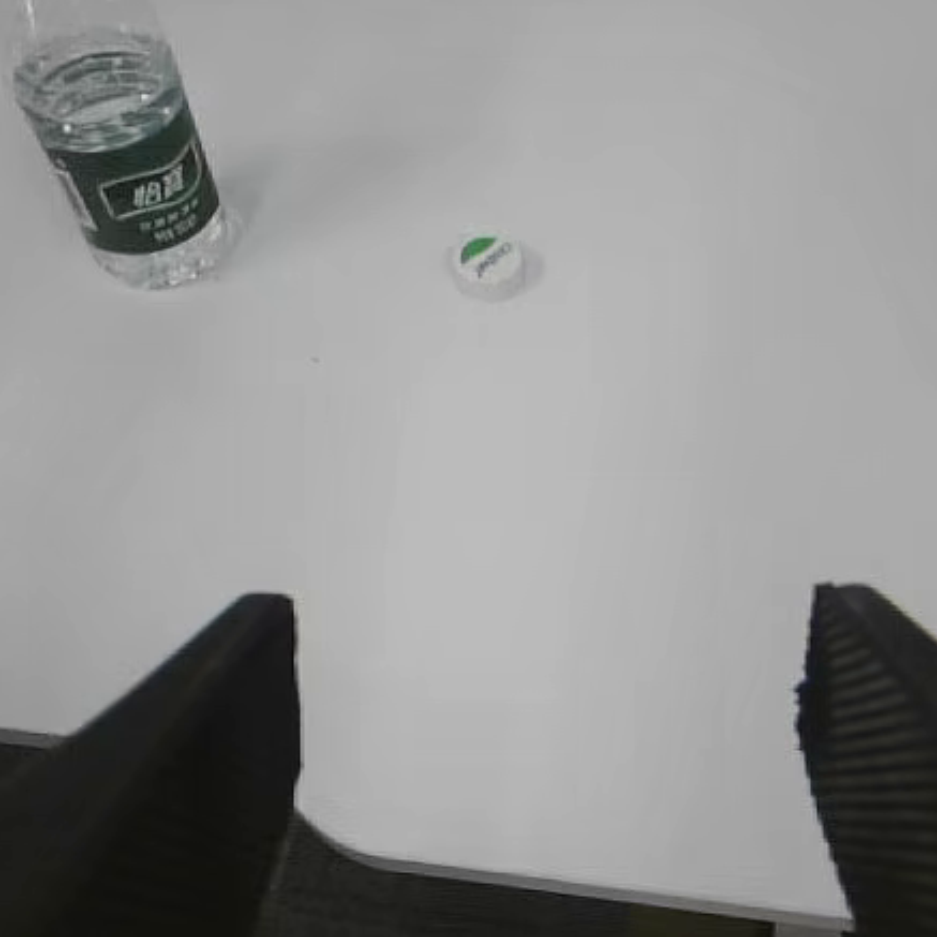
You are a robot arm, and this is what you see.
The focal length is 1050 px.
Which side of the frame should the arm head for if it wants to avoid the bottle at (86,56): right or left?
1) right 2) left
1)
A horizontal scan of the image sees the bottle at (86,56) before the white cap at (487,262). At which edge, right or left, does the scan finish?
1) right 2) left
1)
